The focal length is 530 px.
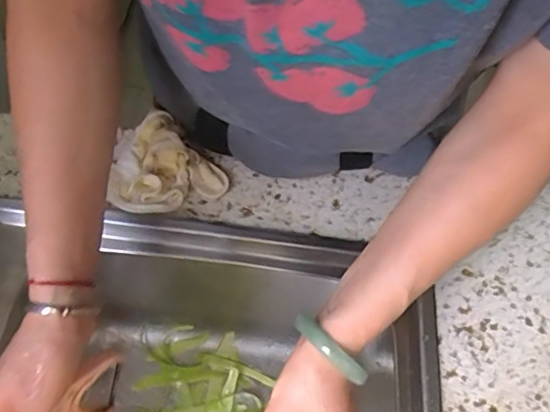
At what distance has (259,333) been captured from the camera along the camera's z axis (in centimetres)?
68.1

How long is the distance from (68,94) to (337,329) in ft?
0.815

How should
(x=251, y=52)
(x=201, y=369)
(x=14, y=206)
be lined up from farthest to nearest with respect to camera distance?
(x=201, y=369) → (x=14, y=206) → (x=251, y=52)

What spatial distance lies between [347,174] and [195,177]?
0.163m

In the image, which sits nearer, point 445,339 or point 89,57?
point 89,57

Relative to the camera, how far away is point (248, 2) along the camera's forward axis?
278 millimetres

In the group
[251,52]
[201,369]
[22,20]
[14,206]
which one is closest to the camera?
[251,52]

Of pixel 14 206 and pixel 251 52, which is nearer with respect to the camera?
pixel 251 52

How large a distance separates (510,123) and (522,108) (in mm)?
12

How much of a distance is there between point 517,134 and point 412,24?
13.9cm

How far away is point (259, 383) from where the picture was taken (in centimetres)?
65.5

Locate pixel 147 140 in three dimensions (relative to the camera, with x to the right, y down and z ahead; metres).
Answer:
(-0.131, -0.068, 0.547)

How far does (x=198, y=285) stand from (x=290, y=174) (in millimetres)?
230

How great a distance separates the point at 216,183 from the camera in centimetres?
55.2

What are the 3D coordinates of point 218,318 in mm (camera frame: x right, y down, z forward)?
(-72, 144, 680)

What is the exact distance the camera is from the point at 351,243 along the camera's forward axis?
1.743 feet

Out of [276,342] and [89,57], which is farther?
[276,342]

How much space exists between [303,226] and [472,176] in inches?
7.99

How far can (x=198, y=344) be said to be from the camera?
0.672 m

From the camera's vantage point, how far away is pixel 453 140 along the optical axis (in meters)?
0.398

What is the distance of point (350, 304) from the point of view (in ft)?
1.238

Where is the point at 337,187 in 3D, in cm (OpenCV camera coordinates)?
(6.6, -1.9, 57.0)

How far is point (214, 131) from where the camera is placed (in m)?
0.501
